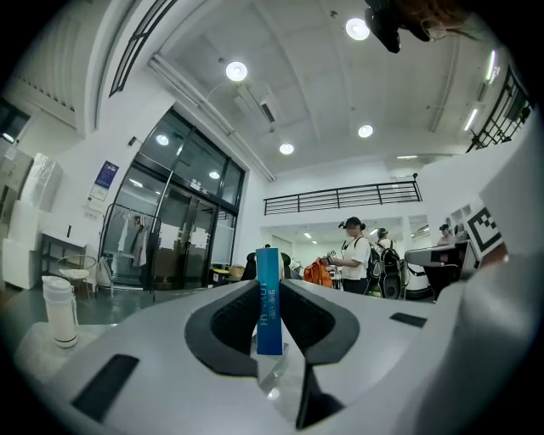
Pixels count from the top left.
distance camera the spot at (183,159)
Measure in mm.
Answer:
Approximately 2784 mm.
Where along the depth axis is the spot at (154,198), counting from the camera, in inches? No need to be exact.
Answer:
Approximately 85 in.
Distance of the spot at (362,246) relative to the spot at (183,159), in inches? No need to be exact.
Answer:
Approximately 159 in.
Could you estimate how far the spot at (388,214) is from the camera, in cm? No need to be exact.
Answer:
Approximately 315 cm.
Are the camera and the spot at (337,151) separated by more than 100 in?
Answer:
Yep.
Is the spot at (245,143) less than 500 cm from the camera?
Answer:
Yep.
